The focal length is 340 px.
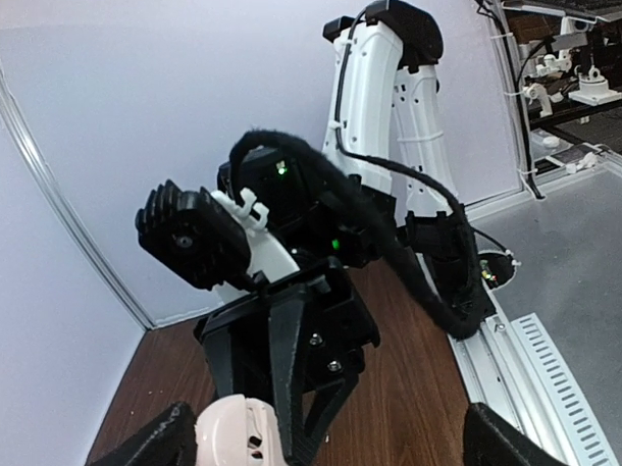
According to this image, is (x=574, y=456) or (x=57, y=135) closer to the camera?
(x=574, y=456)

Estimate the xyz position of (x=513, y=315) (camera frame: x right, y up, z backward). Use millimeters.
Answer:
(282, -113, -411)

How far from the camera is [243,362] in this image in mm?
166

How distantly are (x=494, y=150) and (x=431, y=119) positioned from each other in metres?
0.326

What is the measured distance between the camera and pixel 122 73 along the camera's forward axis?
57.8 cm

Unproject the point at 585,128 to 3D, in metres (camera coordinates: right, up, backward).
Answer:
(0.815, 0.323, -0.766)

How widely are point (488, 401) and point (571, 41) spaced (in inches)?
26.91

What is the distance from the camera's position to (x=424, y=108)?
0.374 m

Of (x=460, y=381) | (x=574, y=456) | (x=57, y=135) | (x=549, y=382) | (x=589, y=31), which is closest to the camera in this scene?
(x=574, y=456)

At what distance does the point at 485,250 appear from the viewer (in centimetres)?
54.5

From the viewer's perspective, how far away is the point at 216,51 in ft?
1.844

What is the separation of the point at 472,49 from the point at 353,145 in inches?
16.89

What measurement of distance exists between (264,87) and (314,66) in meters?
0.098

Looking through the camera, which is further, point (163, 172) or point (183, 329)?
point (183, 329)

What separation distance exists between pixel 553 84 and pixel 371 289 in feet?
3.411

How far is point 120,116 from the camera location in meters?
0.619

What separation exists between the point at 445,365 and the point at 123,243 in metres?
0.744

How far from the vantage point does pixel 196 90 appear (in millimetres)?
596

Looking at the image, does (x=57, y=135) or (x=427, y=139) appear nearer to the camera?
(x=427, y=139)

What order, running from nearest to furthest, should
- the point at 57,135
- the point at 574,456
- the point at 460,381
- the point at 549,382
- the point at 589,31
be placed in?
the point at 574,456 → the point at 549,382 → the point at 460,381 → the point at 589,31 → the point at 57,135

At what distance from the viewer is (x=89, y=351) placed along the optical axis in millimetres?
647

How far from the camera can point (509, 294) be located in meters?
0.445

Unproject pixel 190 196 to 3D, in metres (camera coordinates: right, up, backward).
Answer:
(-0.050, 0.015, -0.136)
